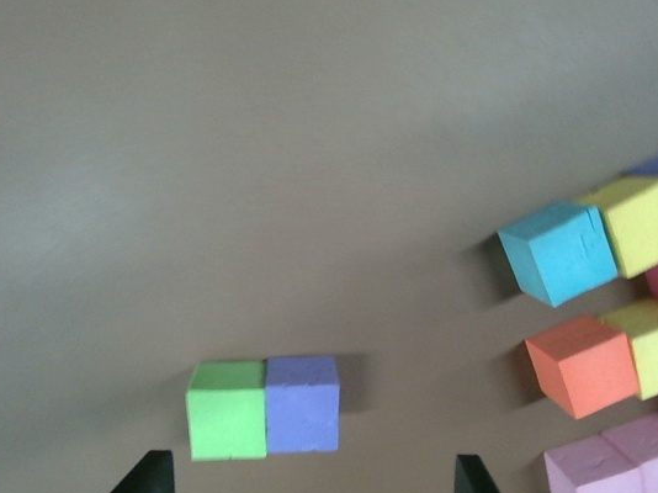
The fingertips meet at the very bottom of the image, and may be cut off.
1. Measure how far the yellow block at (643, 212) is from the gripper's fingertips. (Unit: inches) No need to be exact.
13 inches
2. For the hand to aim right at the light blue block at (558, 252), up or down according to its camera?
Up
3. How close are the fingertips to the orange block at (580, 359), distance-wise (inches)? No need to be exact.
12 inches
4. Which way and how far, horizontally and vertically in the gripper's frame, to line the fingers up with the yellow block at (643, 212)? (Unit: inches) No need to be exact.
10 inches right / 4 inches up
